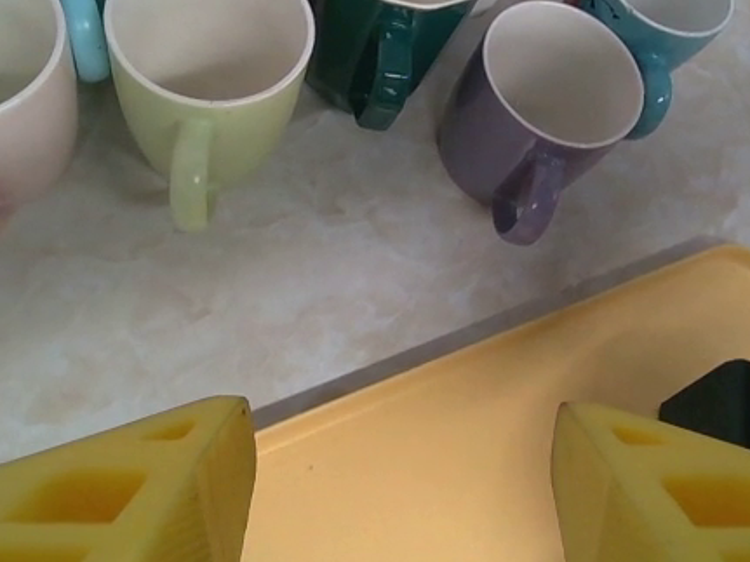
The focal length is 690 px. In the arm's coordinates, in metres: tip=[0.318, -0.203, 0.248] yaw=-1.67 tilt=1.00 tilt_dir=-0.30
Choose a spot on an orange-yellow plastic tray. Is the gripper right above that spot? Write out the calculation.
Orange-yellow plastic tray: at (408, 486)
Spot straight below the gripper: (243, 525)
Offset right in the picture ≈ 0.071 m
Offset up in the picture ≈ 0.018 m
Picture right, in the arm's axes = (cos(yaw), sin(yaw)) = (cos(-1.67), sin(-1.67)) = (-0.099, -0.995)
Picture up, in the arm's axes = (-sin(yaw), cos(yaw)) = (0.995, -0.099)
Move = offset right · picture right + offset up · picture up = 0.071 · (-0.099, -0.995) + 0.018 · (0.995, -0.099) = (0.011, -0.072) m
Goal = tip + move = (0.318, -0.203) + (0.011, -0.072) = (0.329, -0.275) m
Distance to move = √(0.011² + (-0.072)²) = 0.073 m
Lined up (within 0.02 m)? 0.073 ≥ 0.02, so no
